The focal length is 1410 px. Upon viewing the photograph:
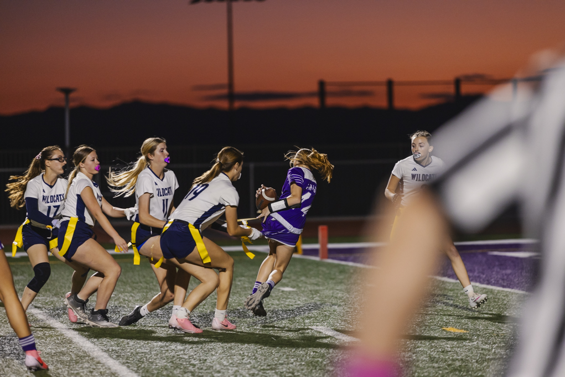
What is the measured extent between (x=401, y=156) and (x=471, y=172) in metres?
48.3

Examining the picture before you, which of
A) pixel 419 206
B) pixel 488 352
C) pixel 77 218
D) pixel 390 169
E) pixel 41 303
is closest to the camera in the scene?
pixel 419 206

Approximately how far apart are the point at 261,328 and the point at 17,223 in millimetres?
30884

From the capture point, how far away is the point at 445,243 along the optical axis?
62.0 inches

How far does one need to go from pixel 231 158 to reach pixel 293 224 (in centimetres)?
196

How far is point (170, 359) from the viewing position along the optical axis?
10.1m

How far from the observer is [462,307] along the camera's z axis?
1426 centimetres

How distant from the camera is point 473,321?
13.0 metres

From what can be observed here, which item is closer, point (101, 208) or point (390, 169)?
point (101, 208)

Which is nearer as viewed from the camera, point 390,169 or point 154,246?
point 154,246

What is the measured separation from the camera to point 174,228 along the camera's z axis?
11602mm

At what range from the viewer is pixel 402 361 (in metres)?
1.93

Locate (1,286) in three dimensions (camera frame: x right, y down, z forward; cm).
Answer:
(-169, 59, 847)

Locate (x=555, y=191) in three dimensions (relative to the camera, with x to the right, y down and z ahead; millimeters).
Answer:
(294, 3, 1517)

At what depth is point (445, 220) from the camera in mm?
1438

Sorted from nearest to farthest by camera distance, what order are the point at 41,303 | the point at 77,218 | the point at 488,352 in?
the point at 488,352
the point at 77,218
the point at 41,303

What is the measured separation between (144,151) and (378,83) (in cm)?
4526

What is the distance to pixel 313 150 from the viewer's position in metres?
14.4

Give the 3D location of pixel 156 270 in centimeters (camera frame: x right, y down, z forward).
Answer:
(-119, 78, 1337)

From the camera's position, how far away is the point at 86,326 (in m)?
12.7

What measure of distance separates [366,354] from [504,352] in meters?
0.31

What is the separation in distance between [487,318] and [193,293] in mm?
3121

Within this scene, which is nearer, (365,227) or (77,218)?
(365,227)
